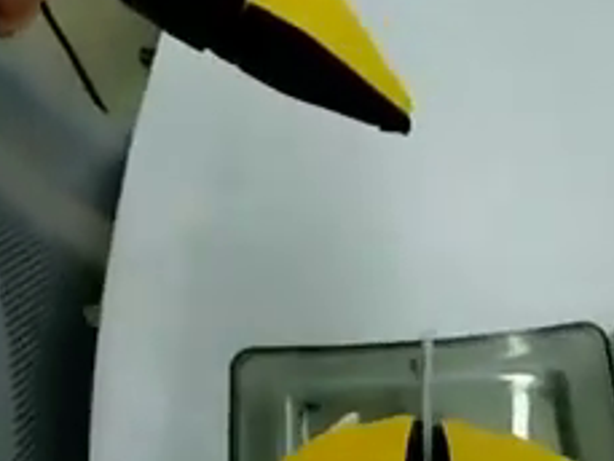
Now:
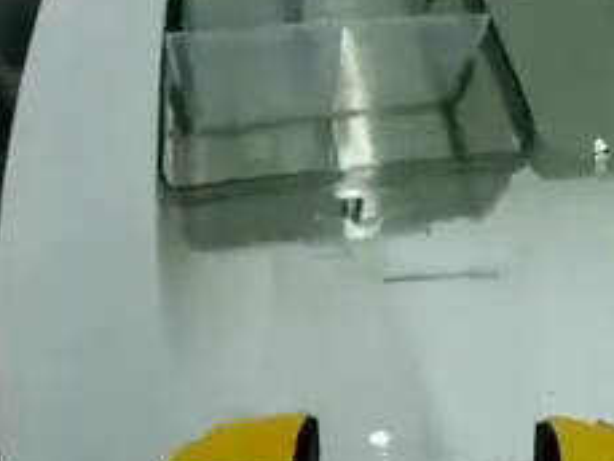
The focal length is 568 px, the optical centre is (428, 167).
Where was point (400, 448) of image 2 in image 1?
out of view
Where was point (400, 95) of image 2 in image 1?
out of view
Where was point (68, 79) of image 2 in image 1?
out of view
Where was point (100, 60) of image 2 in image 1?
out of view
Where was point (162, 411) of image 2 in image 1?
out of view
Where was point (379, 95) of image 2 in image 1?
out of view
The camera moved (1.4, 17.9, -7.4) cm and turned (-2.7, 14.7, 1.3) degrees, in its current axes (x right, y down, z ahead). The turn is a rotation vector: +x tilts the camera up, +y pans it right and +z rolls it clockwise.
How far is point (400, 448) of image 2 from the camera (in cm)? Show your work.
Same point in image 1: out of view, so can't triangulate
Estimated depth ≈ 16.5 cm
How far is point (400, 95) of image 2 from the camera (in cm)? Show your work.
Same point in image 1: out of view, so can't triangulate
Estimated depth ≈ 22.6 cm
